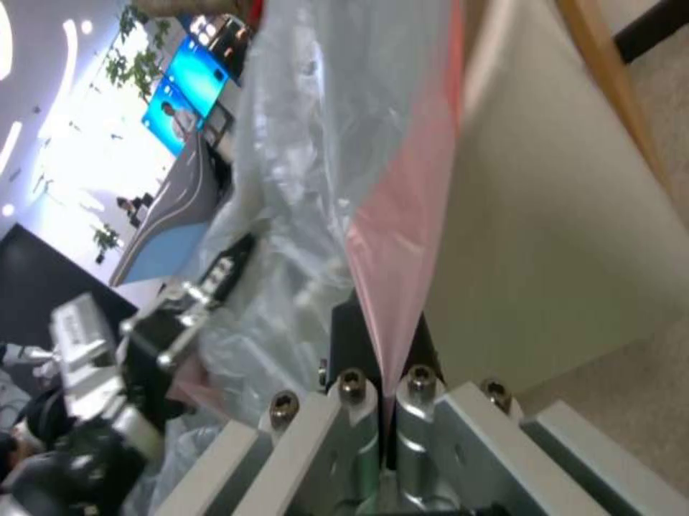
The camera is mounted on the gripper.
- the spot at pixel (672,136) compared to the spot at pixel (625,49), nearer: The spot at pixel (672,136).
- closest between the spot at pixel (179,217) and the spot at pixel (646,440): The spot at pixel (646,440).
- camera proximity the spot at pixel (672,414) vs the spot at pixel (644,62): The spot at pixel (672,414).
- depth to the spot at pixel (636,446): 41.1 cm.
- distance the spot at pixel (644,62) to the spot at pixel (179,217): 534.0 cm.
